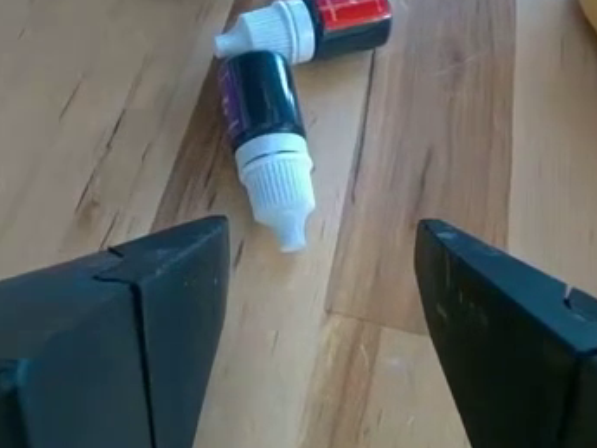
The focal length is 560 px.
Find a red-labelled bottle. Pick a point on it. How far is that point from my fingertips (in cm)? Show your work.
Where the fingertips would meet: at (331, 240), depth ≈ 10.9 cm
Red-labelled bottle: at (329, 23), depth ≈ 15.0 cm
Forward = object depth − fingertip depth = 15.0 − 10.9 = 4.1 cm
Right of the fingertips ≈ 0.4 cm
Down from the fingertips ≈ -5.1 cm
Straight-line distance = √(forward² + right² + down²) = √(4.1² + 0.4² + (-5.1)²) = 6.6 cm
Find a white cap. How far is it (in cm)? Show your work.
Position in the image: (272, 158)
Edge pixels: (265, 136), (300, 250)
Apparent span = √((300 − 265)² + (250 − 136)²) = 119 px
Real span ≈ 2.8 cm
Depth = focal length × real span / apparent span = 560 × 2.8 / 119 = 13.2 cm
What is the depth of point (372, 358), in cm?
12.6
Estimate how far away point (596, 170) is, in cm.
15.8
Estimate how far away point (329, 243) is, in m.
0.138
